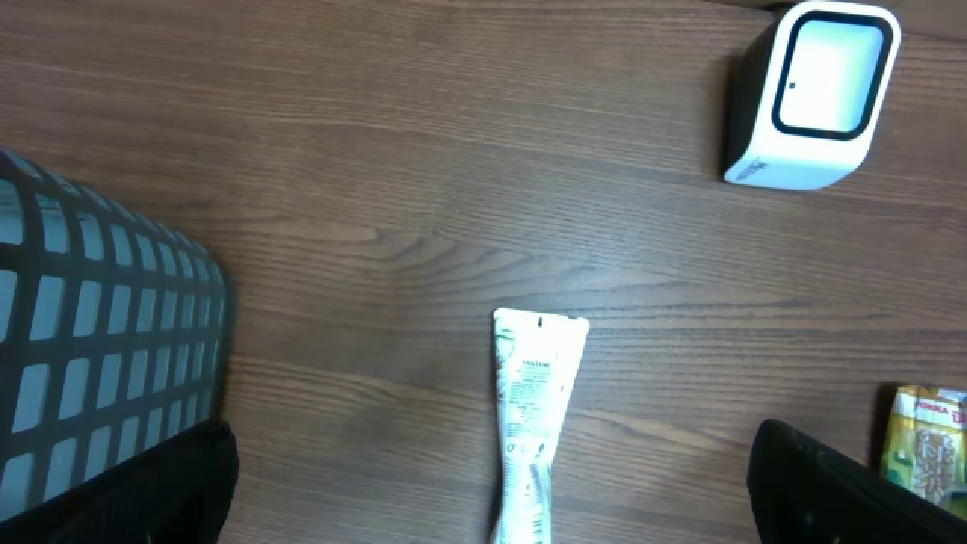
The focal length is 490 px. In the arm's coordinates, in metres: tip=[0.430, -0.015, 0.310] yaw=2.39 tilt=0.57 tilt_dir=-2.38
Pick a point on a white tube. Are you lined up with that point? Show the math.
White tube: at (538, 339)
Where the gripper would land: (470, 356)
Offset right in the picture: about 0.054 m
Offset up in the picture: about 0.014 m
Picture right, in the arm's axes = (cos(yaw), sin(yaw)) = (cos(2.39), sin(2.39)) = (-0.731, 0.683)
Picture up, in the arm's axes = (-sin(yaw), cos(yaw)) = (-0.683, -0.731)
Move = offset right * picture right + offset up * picture up = 0.054 * (-0.731, 0.683) + 0.014 * (-0.683, -0.731) = (-0.049, 0.027) m
New position = tip + move = (0.430, -0.015) + (-0.049, 0.027) = (0.381, 0.012) m
Length of the move = sqrt((-0.049)^2 + 0.027^2) = 0.056 m
Lined up (within 0.02 m)? 0.056 >= 0.02, so no
